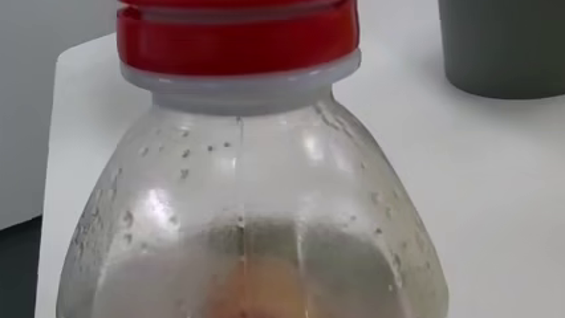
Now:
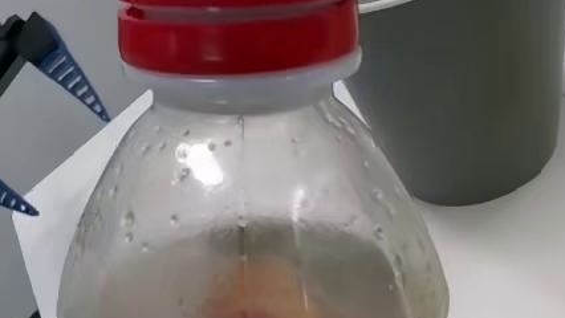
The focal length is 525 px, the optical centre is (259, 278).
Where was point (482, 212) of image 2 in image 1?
[522, 106]
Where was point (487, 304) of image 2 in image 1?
[504, 167]
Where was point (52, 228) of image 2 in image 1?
[92, 69]
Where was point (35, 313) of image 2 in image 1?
[35, 219]
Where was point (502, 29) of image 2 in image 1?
out of view
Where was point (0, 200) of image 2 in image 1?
out of view
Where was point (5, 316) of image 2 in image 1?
[6, 210]
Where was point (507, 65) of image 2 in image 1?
out of view
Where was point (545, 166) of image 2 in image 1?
out of view
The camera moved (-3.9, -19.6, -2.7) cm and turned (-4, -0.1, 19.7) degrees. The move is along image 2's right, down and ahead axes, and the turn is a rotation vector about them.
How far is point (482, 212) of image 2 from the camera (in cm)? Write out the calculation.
Match in image 1: (522, 106)
Lens distortion: small
Corrected for the turn = (522, 106) rotated by (4, 0.1, -19.7) degrees = (449, -17)
Shift in y = -17 - 212 = -229 px
Pixels from centre = -17 - 278 = -295 px
Depth = (focal length · move down - pixels from centre · move ahead) / shift = (525 · (-19.6) - (-295) · (-2.7)) / (-229) = (-10290 - 796.5) / (-229) = -11086.5 / (-229) = 48.4 cm
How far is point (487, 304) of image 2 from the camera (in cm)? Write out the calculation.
Match in image 1: (504, 167)
Lens distortion: small
Corrected for the turn = (504, 167) rotated by (4, 0.1, -19.7) degrees = (451, 50)
Shift in y = 50 - 304 = -254 px
Pixels from centre = 50 - 278 = -228 px
Depth = (focal length · move down - pixels from centre · move ahead) / shift = (525 · (-19.6) - (-228) · (-2.7)) / (-254) = (-10290 - 615.6) / (-254) = -10905.6 / (-254) = 42.9 cm
